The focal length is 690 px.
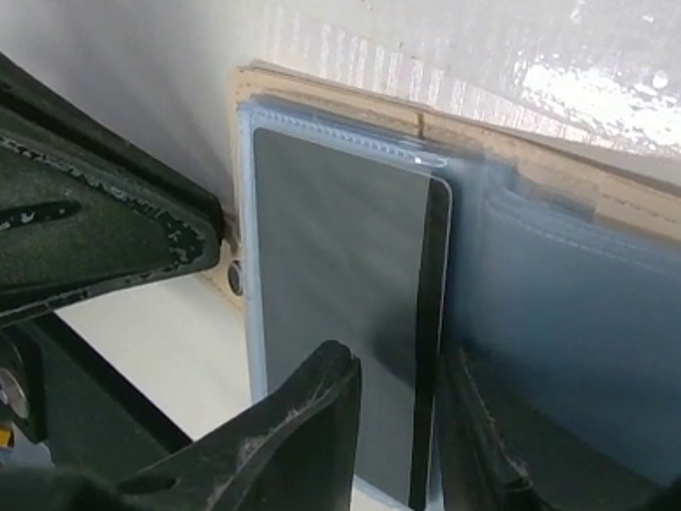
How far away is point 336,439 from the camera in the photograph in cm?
10.1

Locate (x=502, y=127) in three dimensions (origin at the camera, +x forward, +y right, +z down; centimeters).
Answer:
(12.8, 3.0, -2.4)

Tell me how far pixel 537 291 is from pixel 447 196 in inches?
0.97

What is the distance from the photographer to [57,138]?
0.558 ft

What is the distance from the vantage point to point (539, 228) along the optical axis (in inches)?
4.79

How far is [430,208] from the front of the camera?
0.134m

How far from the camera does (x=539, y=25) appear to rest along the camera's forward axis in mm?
117

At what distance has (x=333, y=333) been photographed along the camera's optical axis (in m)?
0.163

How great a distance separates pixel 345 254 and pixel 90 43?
0.405ft

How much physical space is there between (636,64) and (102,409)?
0.915 ft

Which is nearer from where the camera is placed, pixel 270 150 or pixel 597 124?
pixel 597 124

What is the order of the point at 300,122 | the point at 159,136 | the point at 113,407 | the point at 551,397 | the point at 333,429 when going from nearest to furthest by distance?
the point at 333,429 → the point at 551,397 → the point at 300,122 → the point at 159,136 → the point at 113,407

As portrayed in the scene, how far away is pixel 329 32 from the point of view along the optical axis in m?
0.151

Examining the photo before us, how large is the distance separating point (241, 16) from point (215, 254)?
0.062m

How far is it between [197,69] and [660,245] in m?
0.130

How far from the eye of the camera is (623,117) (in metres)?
0.111

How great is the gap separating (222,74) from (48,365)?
0.227 meters

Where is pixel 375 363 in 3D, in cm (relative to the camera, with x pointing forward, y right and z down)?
(15.7, 0.8, 2.5)

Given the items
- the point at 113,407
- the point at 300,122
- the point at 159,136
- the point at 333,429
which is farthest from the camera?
the point at 113,407

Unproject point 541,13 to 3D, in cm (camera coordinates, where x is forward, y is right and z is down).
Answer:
(11.6, 3.4, -4.1)

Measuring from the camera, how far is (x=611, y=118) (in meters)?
0.112

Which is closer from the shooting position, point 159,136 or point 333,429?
point 333,429
